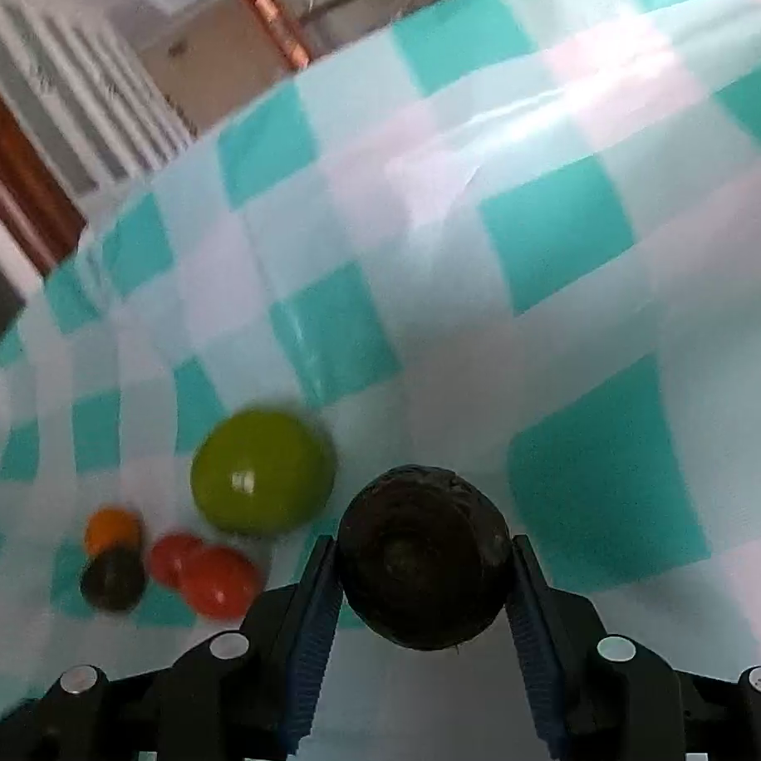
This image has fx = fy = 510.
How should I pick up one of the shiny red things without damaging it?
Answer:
Gently, with a light grip.
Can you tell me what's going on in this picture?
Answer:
A black gripper holds a dark round object above a teal and white checked cloth, with several colourful round items lying off to the left.
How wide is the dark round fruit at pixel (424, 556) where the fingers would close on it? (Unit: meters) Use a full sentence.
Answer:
The width of the dark round fruit at pixel (424, 556) is 0.038 meters.
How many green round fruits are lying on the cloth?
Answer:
There is one green round fruit.
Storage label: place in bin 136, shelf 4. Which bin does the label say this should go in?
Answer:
It should go in bin 136.
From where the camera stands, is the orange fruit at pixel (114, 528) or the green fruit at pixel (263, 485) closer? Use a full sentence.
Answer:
Of the orange fruit at pixel (114, 528) and the green fruit at pixel (263, 485), the lower depth value goes to the green fruit.
